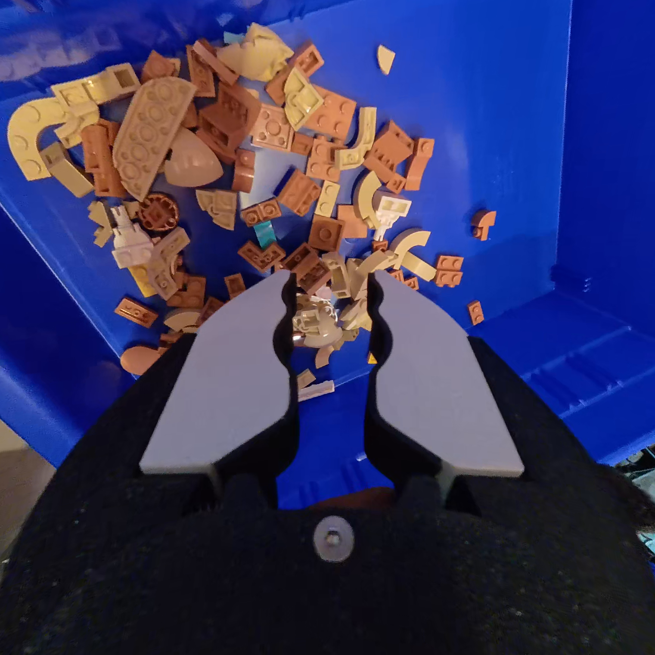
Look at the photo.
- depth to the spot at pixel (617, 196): 17.2 centimetres
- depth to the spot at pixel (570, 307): 22.2 centimetres
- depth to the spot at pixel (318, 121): 13.9 centimetres
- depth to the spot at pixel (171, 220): 14.3 centimetres
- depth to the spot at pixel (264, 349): 8.9 centimetres
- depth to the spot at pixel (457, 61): 14.7 centimetres
